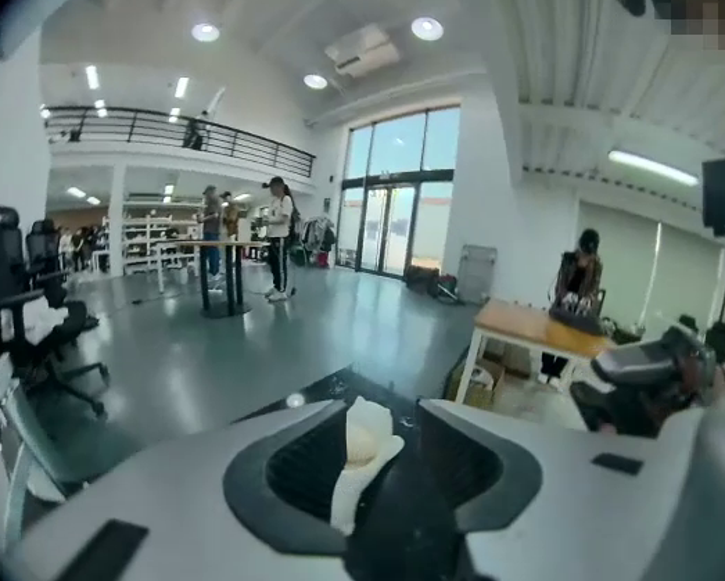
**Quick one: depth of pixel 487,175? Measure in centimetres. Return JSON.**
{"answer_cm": 326.8}

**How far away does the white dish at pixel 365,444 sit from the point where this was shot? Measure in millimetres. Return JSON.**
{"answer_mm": 200}

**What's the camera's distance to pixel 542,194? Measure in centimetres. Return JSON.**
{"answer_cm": 267.7}

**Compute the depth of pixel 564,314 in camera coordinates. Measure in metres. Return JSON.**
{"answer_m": 1.207}

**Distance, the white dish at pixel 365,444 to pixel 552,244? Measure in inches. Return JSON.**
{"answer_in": 162.2}

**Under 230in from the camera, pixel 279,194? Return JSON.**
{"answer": true}

